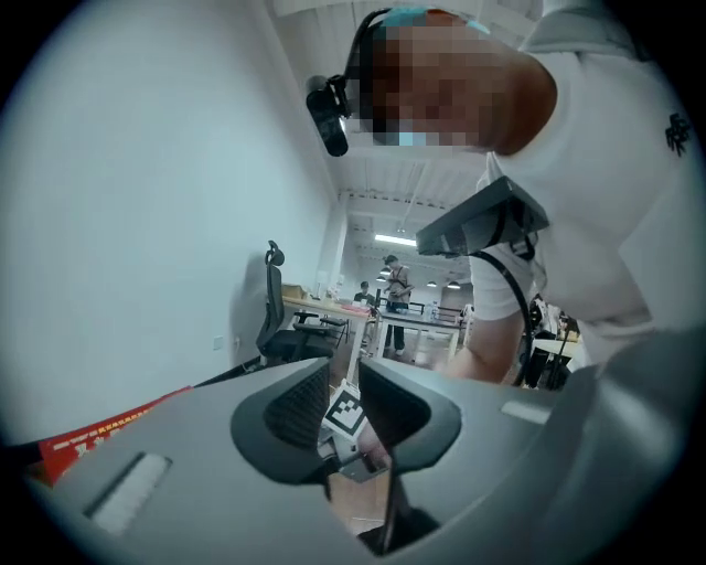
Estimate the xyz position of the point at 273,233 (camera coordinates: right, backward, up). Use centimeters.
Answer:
(-64.4, -127.6, 38.8)

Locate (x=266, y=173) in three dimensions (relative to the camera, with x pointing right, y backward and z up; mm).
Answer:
(-622, -1027, 783)

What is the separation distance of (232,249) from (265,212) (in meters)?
0.406

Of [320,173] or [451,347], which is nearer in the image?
[451,347]

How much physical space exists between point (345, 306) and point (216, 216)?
1106 mm

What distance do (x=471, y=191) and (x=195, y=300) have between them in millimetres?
3016

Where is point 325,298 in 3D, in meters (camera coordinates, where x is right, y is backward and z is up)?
(-0.209, -1.355, -0.149)

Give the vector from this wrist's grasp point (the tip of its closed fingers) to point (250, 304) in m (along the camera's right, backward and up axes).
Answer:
(-0.766, -1.037, -0.125)

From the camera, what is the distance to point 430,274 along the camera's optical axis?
3.607 metres

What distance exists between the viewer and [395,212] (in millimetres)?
2547

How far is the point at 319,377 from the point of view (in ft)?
0.305

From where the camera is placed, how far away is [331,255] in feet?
7.797

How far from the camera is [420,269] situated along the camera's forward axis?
3645 mm

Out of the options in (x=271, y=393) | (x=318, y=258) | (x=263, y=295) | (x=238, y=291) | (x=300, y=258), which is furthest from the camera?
(x=318, y=258)

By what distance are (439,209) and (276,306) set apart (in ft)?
8.945

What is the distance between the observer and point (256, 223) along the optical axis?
1073mm

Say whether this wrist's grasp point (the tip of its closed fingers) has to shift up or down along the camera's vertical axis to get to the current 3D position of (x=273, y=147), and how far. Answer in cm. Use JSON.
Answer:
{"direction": "up", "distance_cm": 105.7}

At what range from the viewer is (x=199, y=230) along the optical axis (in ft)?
2.172

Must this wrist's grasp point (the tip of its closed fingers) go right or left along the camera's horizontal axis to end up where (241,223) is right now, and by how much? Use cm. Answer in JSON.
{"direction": "left", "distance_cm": 71.9}

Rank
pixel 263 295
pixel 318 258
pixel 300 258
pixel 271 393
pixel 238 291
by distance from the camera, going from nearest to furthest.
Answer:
pixel 271 393 < pixel 238 291 < pixel 263 295 < pixel 300 258 < pixel 318 258

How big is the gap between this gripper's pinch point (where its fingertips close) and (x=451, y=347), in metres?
1.558

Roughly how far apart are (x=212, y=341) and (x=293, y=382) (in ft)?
3.813

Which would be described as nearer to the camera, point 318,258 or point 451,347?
point 451,347

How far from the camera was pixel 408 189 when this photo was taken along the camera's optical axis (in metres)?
2.198

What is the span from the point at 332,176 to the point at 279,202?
116.2cm

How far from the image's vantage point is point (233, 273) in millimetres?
948

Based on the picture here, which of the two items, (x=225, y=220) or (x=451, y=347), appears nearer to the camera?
(x=225, y=220)
